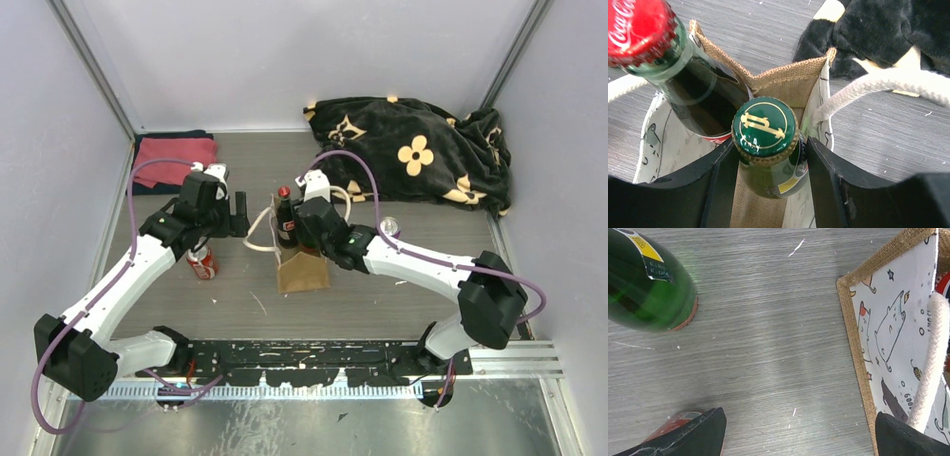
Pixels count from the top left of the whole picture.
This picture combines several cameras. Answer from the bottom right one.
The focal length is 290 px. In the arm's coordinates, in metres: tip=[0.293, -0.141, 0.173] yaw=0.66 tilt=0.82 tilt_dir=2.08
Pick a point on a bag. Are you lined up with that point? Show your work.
Bag: at (892, 339)
Going straight down, the gripper lands at: (776, 388)
Offset right in the image ≈ 0.086 m
Offset up in the image ≈ 0.047 m
Image right, in the arm's axes = (cos(yaw), sin(yaw)) = (cos(0.66), sin(0.66)) = (0.790, 0.613)
Image up, in the arm's axes = (-sin(yaw), cos(yaw)) = (-0.613, 0.790)
Move = offset right * image right + offset up * image up = 0.086 * (0.790, 0.613) + 0.047 * (-0.613, 0.790) = (0.039, 0.090) m
New position = tip + move = (0.293, -0.141) + (0.039, 0.090) = (0.332, -0.051) m
Distance to move = sqrt(0.039^2 + 0.090^2) = 0.098 m
Lined up (within 0.02 m)? 0.098 >= 0.02, so no
